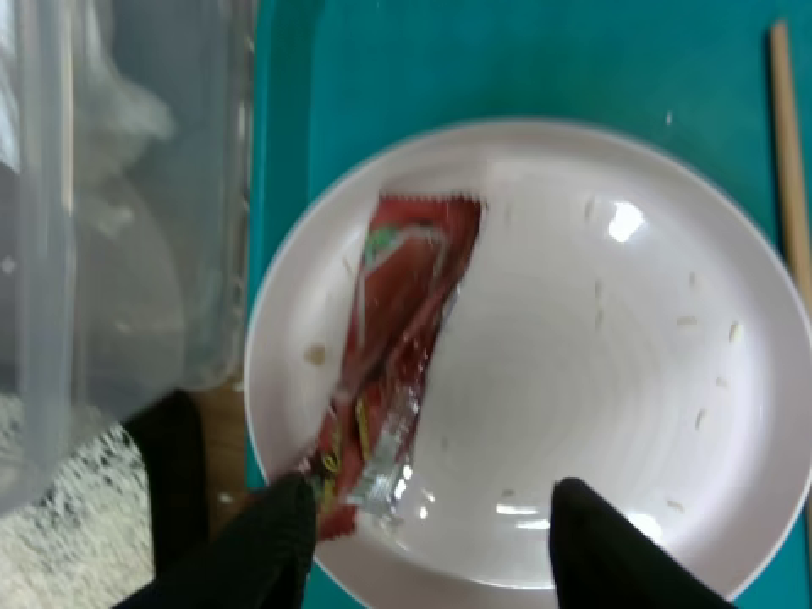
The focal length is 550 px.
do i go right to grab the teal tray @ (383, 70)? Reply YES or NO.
NO

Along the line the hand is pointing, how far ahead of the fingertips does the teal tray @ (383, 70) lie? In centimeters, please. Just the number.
13.5

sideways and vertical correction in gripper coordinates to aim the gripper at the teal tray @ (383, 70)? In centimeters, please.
1.7 left, 6.2 up

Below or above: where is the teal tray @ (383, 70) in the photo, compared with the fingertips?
above

